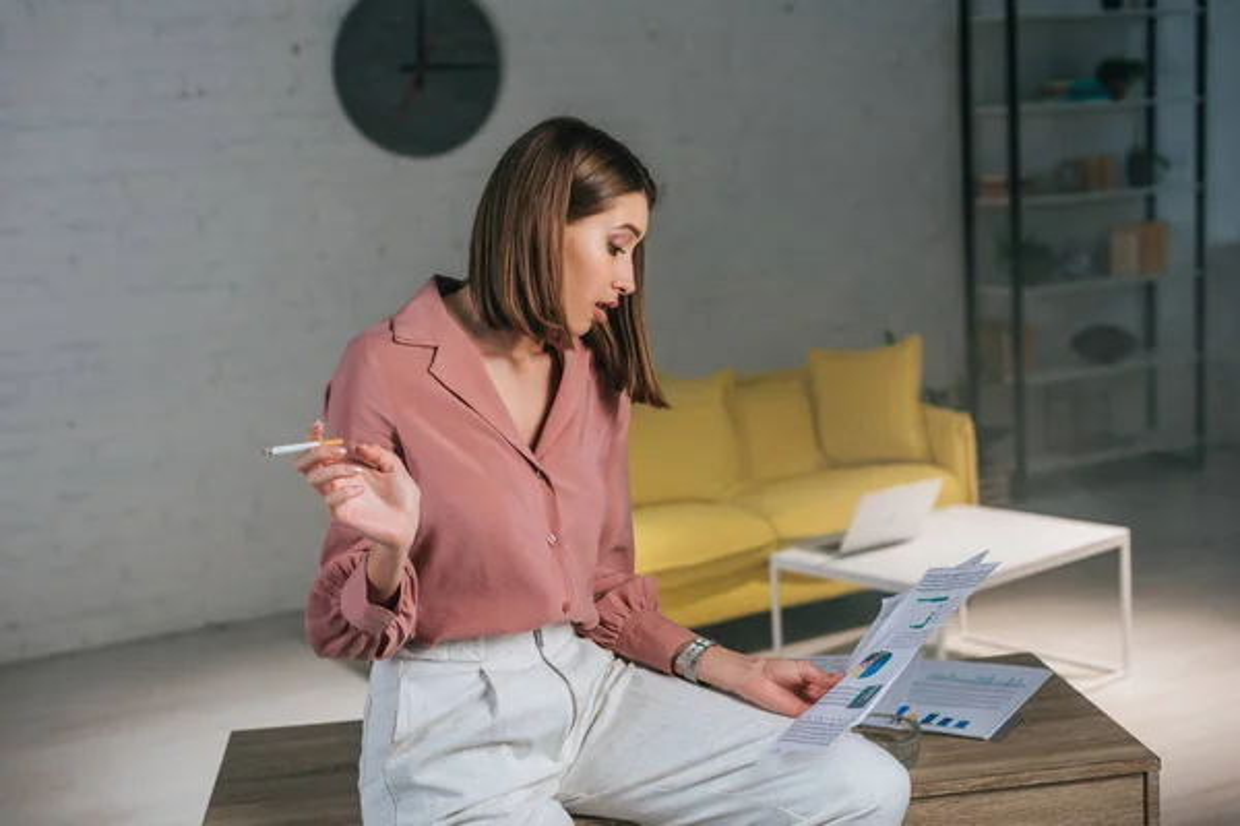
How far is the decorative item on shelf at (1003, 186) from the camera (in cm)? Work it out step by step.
Edge pixels: (976, 186), (1035, 186)
Actual span ~ 23.2 cm
Span in pixels = 1035 - 976 = 59 px
Focal length ~ 1700 px
Depth = focal length * actual span / span in pixels = 1700 * 23.2 / 59 = 668.5 cm
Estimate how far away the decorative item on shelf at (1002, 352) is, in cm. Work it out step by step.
Edge pixels: (1006, 321), (1006, 382)
Actual span ~ 24.6 cm
Span in pixels = 382 - 321 = 61 px
Depth = focal length * actual span / span in pixels = 1700 * 24.6 / 61 = 685.6 cm
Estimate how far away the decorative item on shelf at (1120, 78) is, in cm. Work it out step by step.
Edge pixels: (1095, 75), (1145, 75)
Actual span ~ 20.1 cm
Span in pixels = 1145 - 1095 = 50 px
Depth = focal length * actual span / span in pixels = 1700 * 20.1 / 50 = 683.4 cm
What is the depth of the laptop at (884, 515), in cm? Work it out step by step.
Edge pixels: (839, 551), (942, 479)
Actual span ~ 31.0 cm
Span in pixels = sqrt((942 - 839)**2 + (551 - 479)**2) = 126 px
Depth = focal length * actual span / span in pixels = 1700 * 31.0 / 126 = 418.3 cm
